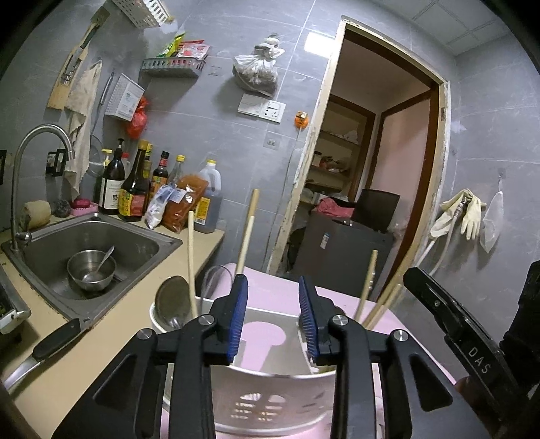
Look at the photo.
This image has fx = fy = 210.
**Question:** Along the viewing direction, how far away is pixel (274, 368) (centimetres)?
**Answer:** 18.0

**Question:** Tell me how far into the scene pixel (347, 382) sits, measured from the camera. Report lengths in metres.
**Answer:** 0.048

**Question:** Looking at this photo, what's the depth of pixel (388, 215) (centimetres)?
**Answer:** 128.6

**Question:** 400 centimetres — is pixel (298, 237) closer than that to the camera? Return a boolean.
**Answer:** true

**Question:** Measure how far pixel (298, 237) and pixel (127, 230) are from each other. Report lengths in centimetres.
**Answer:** 144.4

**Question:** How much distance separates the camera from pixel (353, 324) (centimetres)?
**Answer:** 7.5

